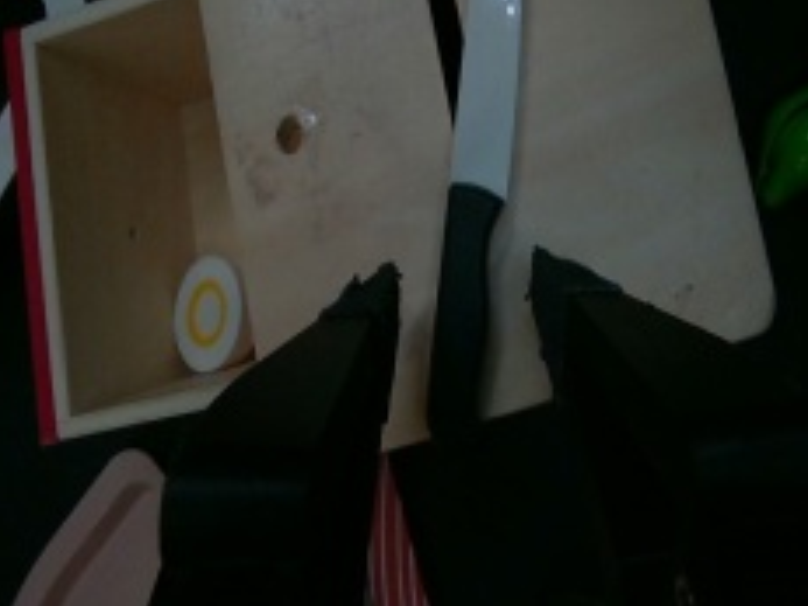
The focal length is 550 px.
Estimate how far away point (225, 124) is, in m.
0.172
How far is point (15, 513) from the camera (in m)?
0.292
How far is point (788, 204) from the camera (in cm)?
24.3
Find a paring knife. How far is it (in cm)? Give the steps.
Location: (487, 89)
Edge pixels: (455, 128), (514, 134)
Size in pixels = √((514 − 455)² + (134 − 128)²) = 59 px
Physical size ≈ 1.7 cm
Depth = focal length × physical size / size in pixels = 550 × 1.7 / 59 = 15.8 cm
